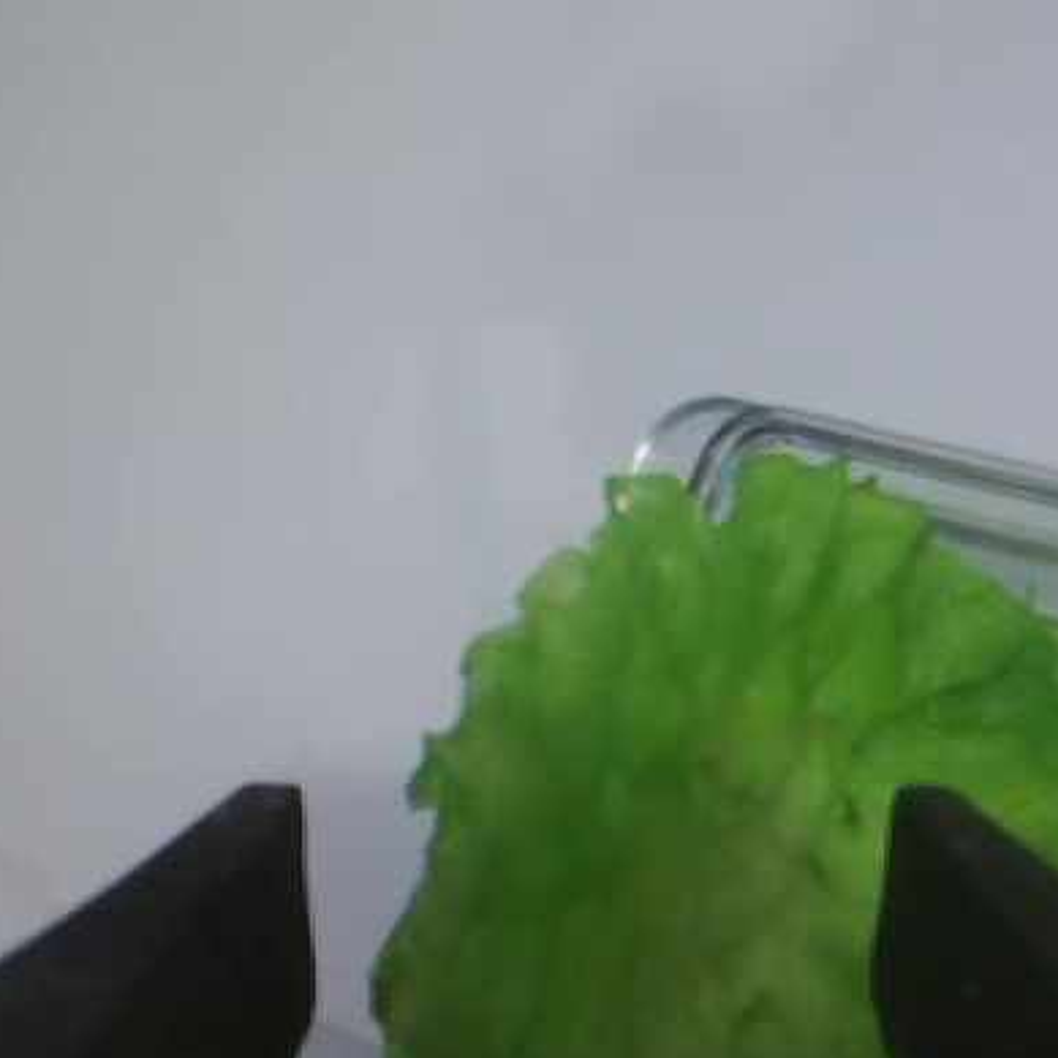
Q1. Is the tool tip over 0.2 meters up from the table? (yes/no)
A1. No.

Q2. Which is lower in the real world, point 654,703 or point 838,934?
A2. Point 838,934.

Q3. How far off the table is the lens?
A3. Approx. 0.217 meters.

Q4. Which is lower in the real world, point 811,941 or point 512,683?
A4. Point 811,941.

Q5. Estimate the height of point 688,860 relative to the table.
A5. Approx. 0.072 meters.

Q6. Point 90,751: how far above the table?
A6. Approx. 0.000 meters.

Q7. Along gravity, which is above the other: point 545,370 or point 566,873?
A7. Point 566,873.

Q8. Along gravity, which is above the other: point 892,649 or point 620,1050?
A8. Point 620,1050.

